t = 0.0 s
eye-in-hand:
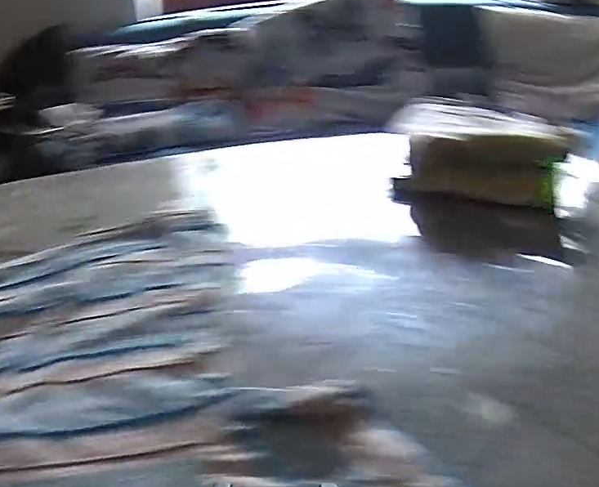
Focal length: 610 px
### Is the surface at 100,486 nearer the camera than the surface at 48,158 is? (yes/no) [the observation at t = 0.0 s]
yes

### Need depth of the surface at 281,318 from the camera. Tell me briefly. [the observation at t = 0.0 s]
36.3 cm or so.

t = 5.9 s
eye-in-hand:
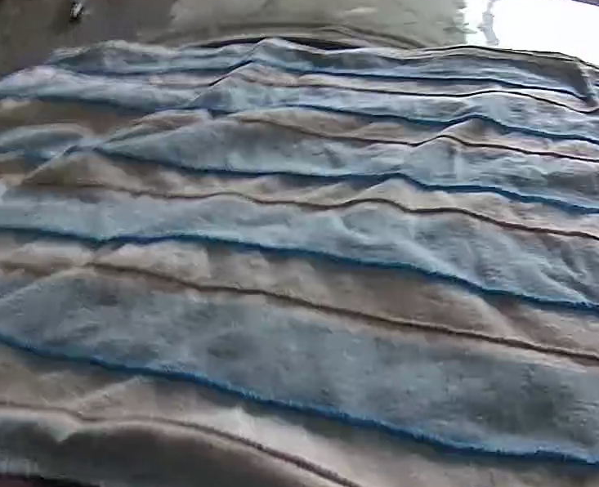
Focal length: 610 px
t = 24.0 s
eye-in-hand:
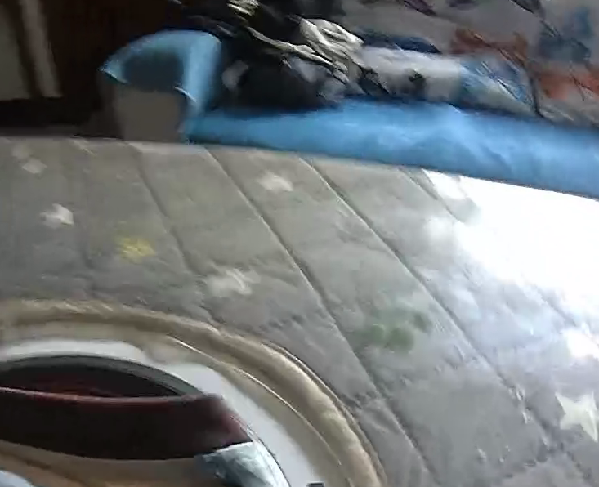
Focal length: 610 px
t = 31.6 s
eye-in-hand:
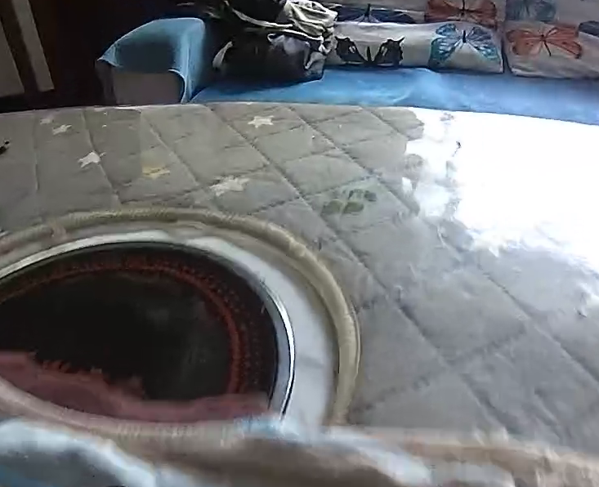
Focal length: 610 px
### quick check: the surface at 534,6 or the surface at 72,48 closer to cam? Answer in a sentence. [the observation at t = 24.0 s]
The surface at 534,6 is closer.

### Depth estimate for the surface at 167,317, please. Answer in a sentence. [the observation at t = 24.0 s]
It's roughly 28.5 cm from the lens.

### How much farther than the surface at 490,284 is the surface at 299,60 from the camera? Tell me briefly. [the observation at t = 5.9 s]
Approximately 18.7 cm.

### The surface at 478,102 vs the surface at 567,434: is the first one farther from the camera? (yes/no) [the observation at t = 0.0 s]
yes

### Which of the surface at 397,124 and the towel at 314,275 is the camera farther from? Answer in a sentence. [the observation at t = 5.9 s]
That would be the surface at 397,124.

